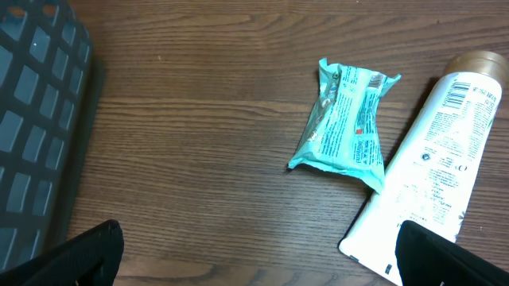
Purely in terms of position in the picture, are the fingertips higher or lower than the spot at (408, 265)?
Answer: higher
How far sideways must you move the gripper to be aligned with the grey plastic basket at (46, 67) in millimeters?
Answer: 162 millimetres left
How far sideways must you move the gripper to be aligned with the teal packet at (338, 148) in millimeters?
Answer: 70 millimetres right
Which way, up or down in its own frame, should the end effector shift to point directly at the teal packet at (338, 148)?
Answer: down
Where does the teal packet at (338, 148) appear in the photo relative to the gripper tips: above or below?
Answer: above
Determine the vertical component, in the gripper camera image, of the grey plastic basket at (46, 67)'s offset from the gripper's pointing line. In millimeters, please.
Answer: 39 millimetres up
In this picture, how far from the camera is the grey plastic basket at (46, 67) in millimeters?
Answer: approx. 198 millimetres
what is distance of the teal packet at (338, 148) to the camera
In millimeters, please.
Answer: approx. 219 millimetres
